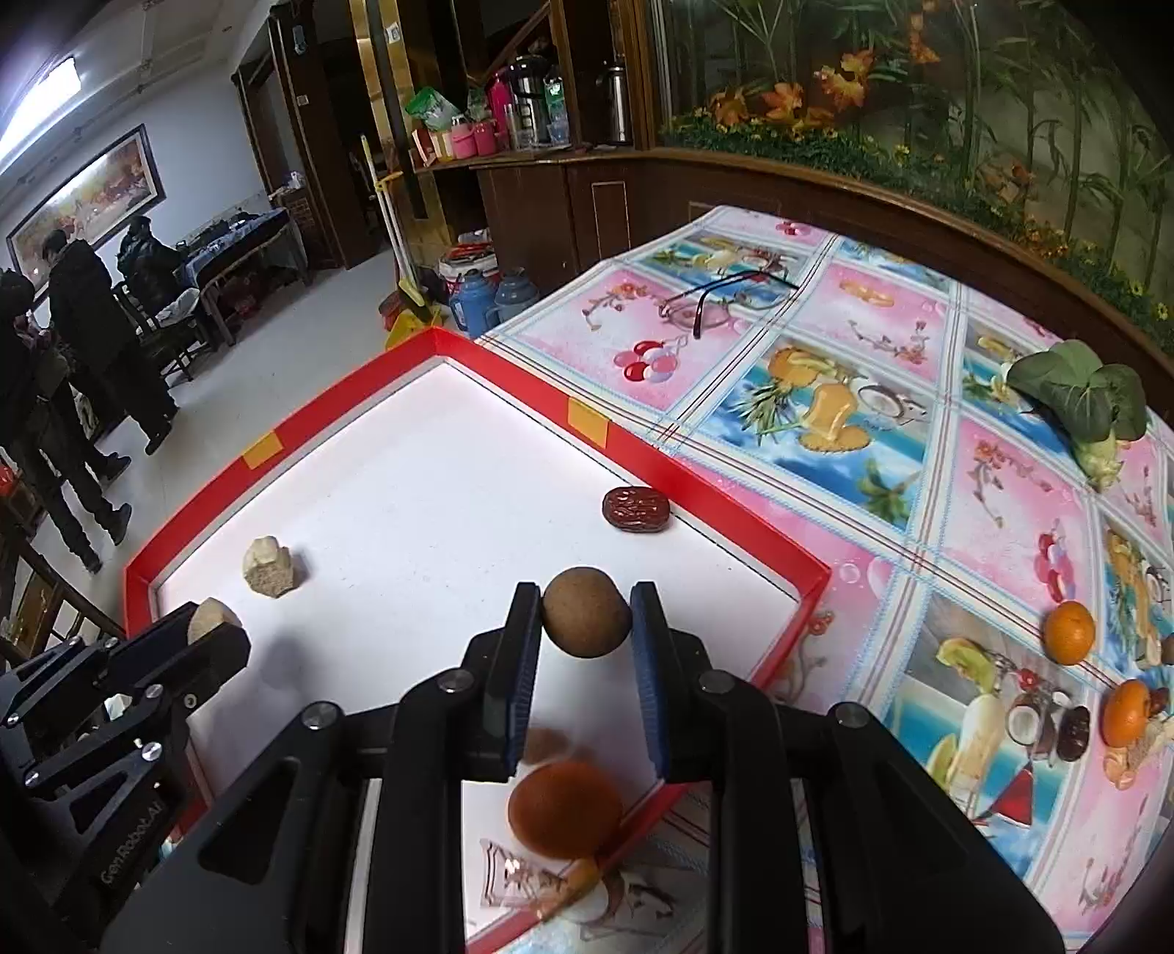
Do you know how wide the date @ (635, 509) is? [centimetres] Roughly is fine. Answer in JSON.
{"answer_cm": 2}

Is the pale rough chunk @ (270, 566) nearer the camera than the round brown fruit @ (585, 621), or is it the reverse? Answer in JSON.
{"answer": "round brown fruit"}

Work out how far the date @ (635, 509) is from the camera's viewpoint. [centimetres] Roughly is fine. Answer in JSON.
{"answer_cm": 18}

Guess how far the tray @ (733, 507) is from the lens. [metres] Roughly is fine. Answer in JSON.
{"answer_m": 0.17}

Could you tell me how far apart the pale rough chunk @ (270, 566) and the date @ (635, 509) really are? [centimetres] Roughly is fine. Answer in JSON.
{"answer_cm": 16}

